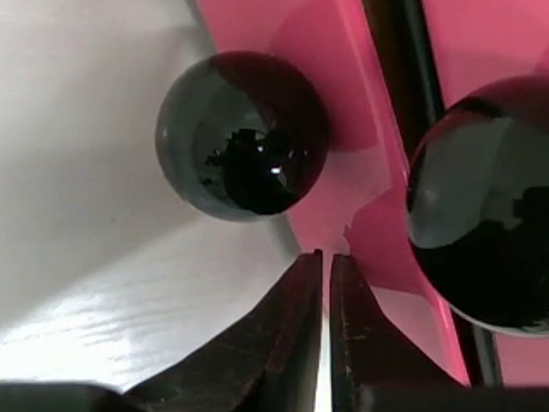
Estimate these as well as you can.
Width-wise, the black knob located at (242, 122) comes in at 0.028m.
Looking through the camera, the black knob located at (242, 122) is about 0.105m away.
